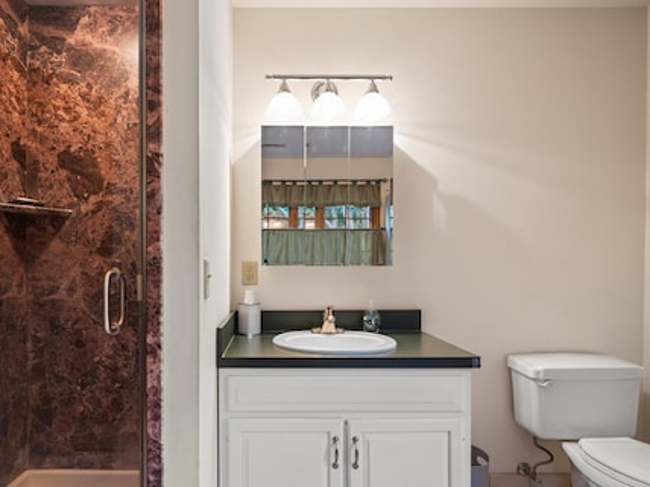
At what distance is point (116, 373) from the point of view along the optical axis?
5.00 ft

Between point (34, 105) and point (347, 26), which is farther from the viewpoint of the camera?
point (347, 26)

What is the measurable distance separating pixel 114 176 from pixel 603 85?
2.36 meters

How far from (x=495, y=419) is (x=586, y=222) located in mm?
1073

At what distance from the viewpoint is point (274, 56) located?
230cm

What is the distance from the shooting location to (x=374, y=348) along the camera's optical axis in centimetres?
181

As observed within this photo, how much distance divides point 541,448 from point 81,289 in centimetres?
226

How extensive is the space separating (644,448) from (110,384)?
6.78 ft

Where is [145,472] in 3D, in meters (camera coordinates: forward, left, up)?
(1.24, 0.52, -0.66)

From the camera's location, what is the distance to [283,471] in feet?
5.32

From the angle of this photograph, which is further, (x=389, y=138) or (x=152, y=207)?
(x=389, y=138)

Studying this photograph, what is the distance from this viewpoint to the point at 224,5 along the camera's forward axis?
1.89 metres

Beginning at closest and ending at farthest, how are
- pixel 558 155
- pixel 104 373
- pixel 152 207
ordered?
pixel 152 207, pixel 104 373, pixel 558 155

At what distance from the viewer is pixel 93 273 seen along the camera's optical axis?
5.10 ft

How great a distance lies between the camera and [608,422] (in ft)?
7.09

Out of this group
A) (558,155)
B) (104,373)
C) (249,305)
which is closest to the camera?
(104,373)

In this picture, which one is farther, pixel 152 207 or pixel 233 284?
pixel 233 284

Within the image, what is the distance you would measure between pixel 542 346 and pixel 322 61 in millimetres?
1777

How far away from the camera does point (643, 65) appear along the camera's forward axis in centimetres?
255

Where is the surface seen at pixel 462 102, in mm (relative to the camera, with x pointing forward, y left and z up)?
(2423, -657, 687)

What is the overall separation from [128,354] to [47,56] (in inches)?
44.4

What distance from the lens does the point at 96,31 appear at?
1.55 m

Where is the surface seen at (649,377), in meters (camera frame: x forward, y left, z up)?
(2.45, -1.56, -0.66)
